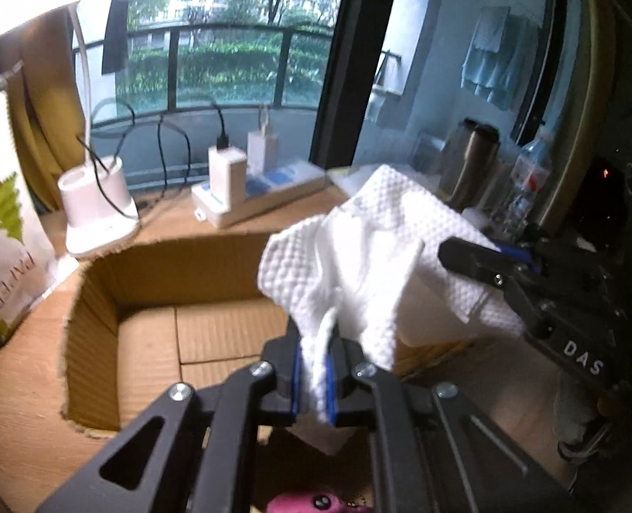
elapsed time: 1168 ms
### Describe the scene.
A dark gripper holds up a textured white cloth over a wooden table, with an open cardboard box behind it. A white lamp, a power strip with plugs and cables, and some bottles sit around the box. Behind the table is a dark-framed window with greenery outside.

### the depth at the surface at column 514, row 207?
Close to 0.365m.

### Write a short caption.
Gripper lifting a cloth beside a box

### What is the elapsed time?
1168 ms

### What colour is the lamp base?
The lamp base is white.

### From this vantage point, how far off is the white textured cloth at column 372, row 252?
Roughly 0.132m.

